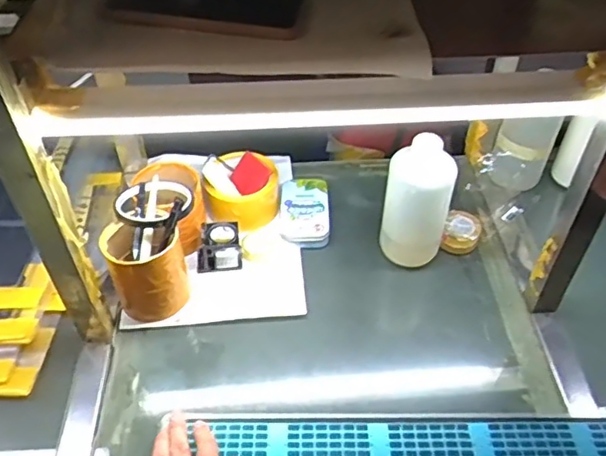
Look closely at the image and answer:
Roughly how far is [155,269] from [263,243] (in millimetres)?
168

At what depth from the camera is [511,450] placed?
55.7cm

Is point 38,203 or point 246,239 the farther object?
point 246,239

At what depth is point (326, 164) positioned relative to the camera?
864mm

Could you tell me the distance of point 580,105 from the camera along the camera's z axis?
1.686ft

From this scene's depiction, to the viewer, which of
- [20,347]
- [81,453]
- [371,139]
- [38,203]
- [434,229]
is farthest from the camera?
[371,139]

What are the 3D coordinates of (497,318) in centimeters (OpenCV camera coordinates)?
(22.7, 10.5, 67.2)

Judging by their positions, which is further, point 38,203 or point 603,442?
point 603,442

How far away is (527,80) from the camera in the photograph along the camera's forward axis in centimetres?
50.4

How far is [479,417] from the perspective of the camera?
1.910 feet

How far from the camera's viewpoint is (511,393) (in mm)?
604

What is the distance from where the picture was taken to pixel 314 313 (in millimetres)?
668

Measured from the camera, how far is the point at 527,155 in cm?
77.7

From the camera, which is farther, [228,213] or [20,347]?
[228,213]

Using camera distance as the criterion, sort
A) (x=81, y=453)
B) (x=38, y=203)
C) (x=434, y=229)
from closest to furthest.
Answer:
(x=38, y=203) < (x=81, y=453) < (x=434, y=229)

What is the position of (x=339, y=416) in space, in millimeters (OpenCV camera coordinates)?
(37, 188, 578)

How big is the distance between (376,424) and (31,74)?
1.465 ft

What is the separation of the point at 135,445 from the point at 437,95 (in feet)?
1.445

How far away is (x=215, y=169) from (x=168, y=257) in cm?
15.7

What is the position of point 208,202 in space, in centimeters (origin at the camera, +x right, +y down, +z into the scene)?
(-12.3, -3.4, 75.1)

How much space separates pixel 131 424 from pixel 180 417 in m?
0.054

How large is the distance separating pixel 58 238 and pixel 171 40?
7.94 inches

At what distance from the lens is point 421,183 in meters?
0.667
